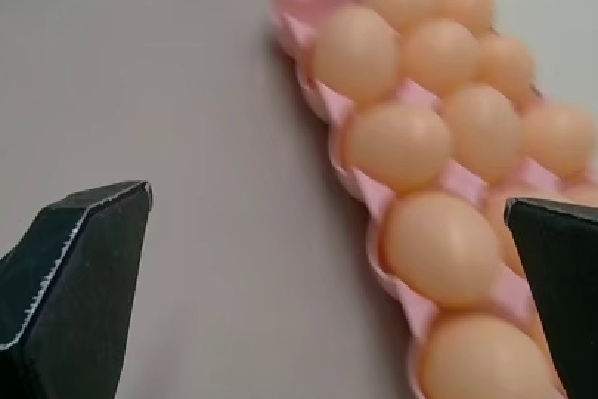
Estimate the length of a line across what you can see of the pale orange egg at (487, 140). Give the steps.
Real span: about 4.3 cm
Edges: (471, 86), (500, 181)
Span in pixels = sqrt((500 - 471)^2 + (181 - 86)^2) = 99 px
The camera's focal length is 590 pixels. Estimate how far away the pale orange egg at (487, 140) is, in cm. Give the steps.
Depth = focal length * real span / span in pixels = 590 * 4.3 / 99 = 25.6 cm
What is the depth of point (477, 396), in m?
0.178
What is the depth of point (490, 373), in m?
0.180
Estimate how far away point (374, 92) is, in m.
0.247
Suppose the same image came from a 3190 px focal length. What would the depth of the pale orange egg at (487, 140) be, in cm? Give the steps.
Depth = focal length * real span / span in pixels = 3190 * 4.3 / 99 = 138.6 cm
